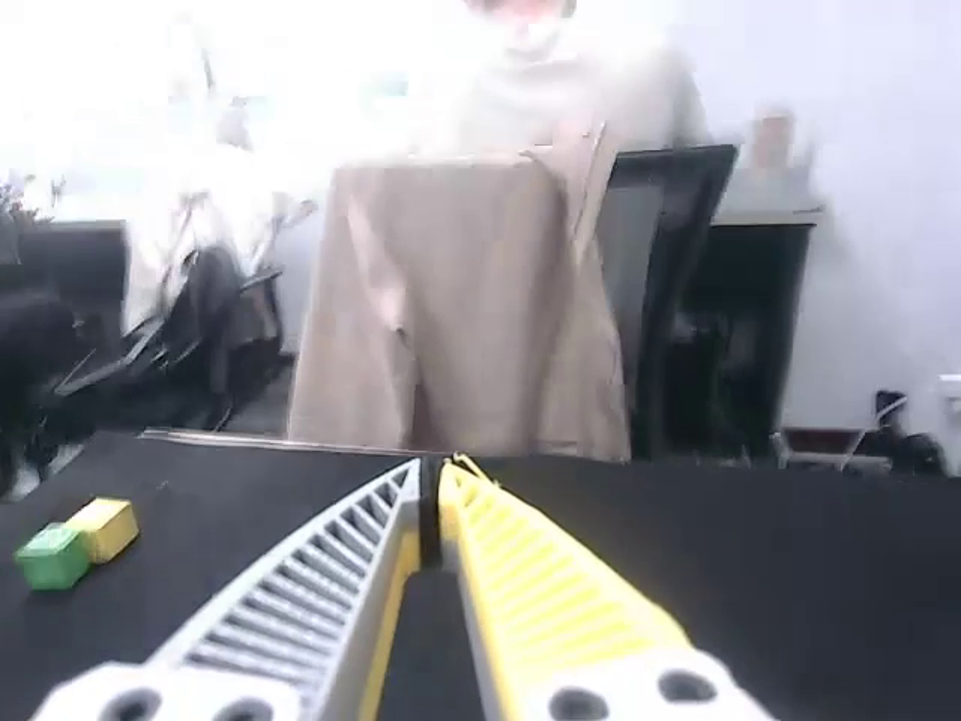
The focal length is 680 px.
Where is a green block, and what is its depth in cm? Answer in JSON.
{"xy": [53, 558], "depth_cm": 46.3}
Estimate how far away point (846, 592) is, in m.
0.428
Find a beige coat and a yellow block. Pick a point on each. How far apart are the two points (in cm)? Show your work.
Beige coat: at (449, 301), depth ≈ 73.4 cm
Yellow block: at (102, 526), depth ≈ 49.1 cm
Difference in the image plane ≈ 30.2 cm
Depth difference = 73.4 − 49.1 = 24.3 cm
Distance = √(difference in the image plane² + depth difference²) = √(30.2² + 24.3²) = 38.8 cm
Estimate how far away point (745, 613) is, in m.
0.416
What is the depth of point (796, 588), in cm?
43.5
